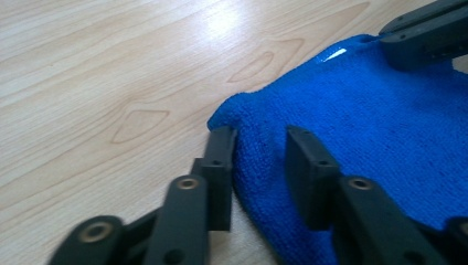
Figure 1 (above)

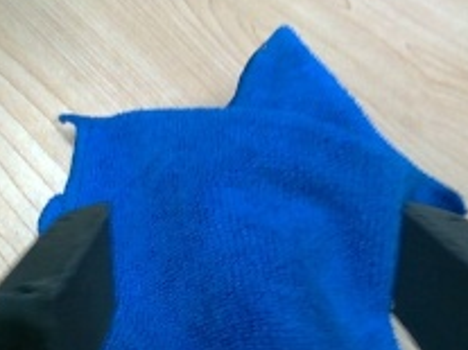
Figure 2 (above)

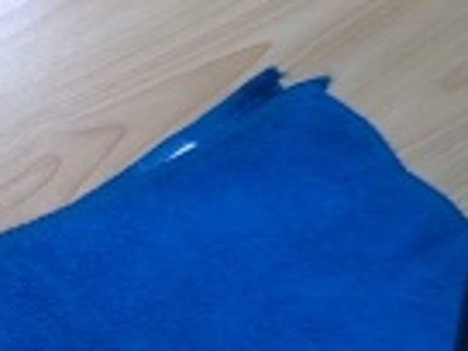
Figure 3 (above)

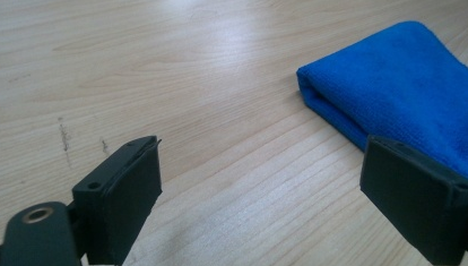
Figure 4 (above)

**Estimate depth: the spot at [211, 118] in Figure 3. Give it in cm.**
About 24.1 cm from the camera.

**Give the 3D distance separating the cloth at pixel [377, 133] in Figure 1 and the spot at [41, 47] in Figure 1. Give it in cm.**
That's roughly 19.2 cm.

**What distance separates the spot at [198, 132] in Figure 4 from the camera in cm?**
Roughly 16.8 cm from the viewpoint.

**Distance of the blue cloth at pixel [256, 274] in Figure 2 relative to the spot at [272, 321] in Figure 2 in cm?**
The distance is about 1.6 cm.

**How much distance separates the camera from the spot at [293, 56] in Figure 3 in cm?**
About 28.5 cm from the camera.

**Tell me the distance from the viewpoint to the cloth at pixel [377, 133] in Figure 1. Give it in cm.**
I'd estimate 10.3 cm.

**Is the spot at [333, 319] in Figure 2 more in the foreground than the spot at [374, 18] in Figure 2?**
yes

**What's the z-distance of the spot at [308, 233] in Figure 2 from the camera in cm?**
I'd estimate 16.6 cm.

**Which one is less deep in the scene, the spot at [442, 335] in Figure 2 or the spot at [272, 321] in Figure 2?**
The spot at [442, 335] in Figure 2 is nearer the lens.

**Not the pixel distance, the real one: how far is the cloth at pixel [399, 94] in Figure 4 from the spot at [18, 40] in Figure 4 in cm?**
Around 30.4 cm, point to point.

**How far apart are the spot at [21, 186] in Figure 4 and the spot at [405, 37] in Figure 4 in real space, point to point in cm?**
approx 29.6 cm

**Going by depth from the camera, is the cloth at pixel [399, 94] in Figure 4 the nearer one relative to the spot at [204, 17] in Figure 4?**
yes

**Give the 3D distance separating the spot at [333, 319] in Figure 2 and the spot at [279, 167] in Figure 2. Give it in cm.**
It comes to 5.6 cm.

